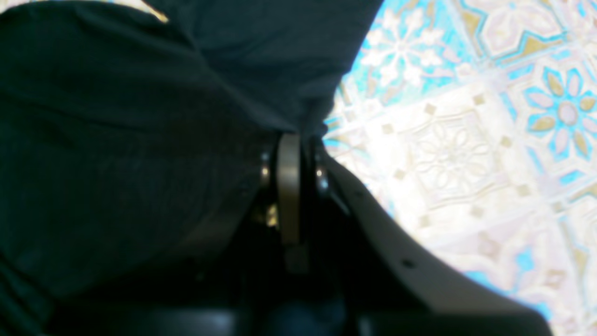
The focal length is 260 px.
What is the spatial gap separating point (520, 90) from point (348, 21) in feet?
0.412

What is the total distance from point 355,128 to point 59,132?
0.198 m

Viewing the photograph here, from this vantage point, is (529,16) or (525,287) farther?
(529,16)

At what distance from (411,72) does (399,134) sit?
4.6cm

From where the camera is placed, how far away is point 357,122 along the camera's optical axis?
0.175 metres

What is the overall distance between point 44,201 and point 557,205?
32.5 centimetres

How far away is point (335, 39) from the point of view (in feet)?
0.579

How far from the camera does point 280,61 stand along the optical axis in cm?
17.1

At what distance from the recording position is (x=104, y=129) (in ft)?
0.548

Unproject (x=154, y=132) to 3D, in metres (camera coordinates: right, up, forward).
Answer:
(-0.094, 0.024, 0.167)

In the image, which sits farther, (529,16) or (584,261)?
(529,16)

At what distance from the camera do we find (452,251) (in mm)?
155

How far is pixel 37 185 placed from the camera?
16.4cm

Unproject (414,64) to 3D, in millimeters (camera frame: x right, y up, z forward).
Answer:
(82, 73, 179)

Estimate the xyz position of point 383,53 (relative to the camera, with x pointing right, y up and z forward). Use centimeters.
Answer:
(6.1, 8.2, 18.3)

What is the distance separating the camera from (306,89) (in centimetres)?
16.7

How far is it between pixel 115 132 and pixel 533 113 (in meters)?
0.275

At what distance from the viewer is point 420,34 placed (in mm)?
183

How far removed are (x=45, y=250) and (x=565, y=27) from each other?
379 mm

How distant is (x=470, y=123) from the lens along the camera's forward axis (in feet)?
0.554
